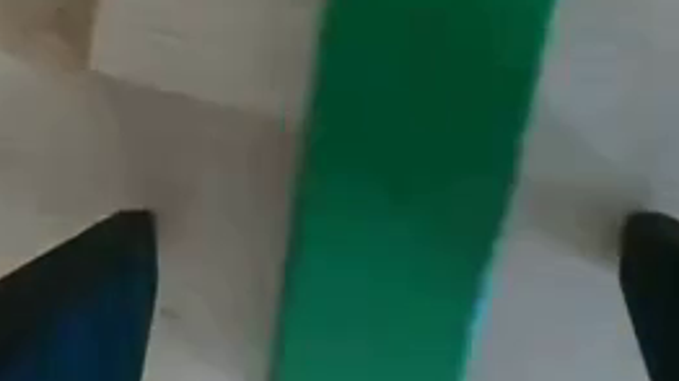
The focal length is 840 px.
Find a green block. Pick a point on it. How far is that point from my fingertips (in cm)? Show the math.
Where the fingertips would meet: pixel (404, 236), depth ≈ 10.9 cm
Green block: pixel (410, 177), depth ≈ 8.9 cm
Forward = object depth - fingertip depth = 8.9 - 10.9 = -2.0 cm
Right of the fingertips ≈ -0.1 cm
Down from the fingertips ≈ -1.0 cm
Total distance = sqrt(forward^2 + right^2 + down^2) = sqrt((-2.0)^2 + (-0.1)^2 + (-1.0)^2) = 2.2 cm
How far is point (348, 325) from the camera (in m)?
0.095
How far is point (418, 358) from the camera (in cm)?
9.6
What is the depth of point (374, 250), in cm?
9.2
